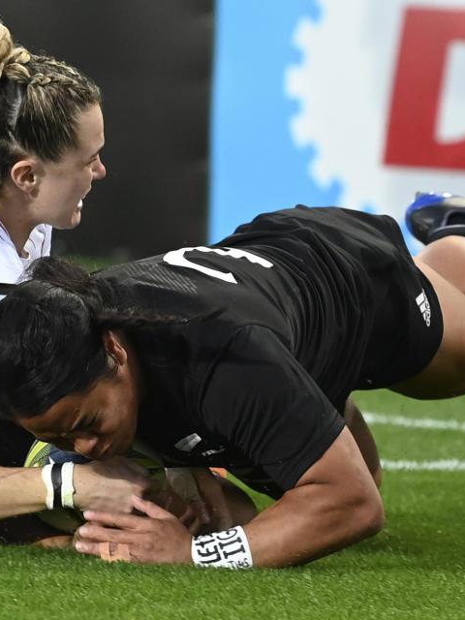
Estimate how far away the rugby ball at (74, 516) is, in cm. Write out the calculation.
Edges: (24, 461), (163, 474)
Real span ≈ 34.1 cm
Span in pixels = sqrt((163 - 24)^2 + (474 - 461)^2) = 140 px
Focal length ≈ 2920 px
Depth = focal length * real span / span in pixels = 2920 * 34.1 / 140 = 711.2 cm
